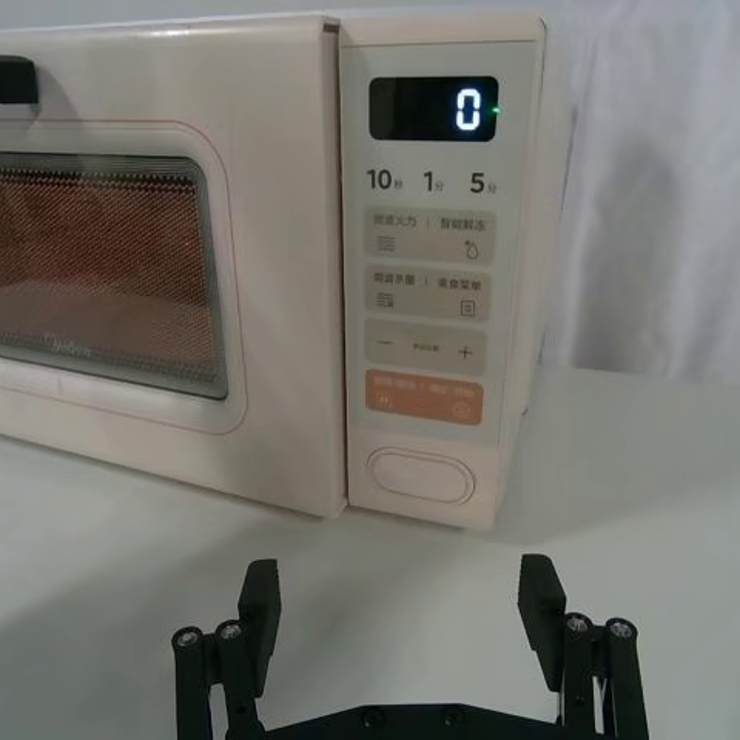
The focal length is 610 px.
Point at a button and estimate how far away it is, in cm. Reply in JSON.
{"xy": [407, 474], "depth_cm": 31.8}
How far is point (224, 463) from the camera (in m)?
0.361
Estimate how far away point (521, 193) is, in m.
0.246
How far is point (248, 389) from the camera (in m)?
0.332
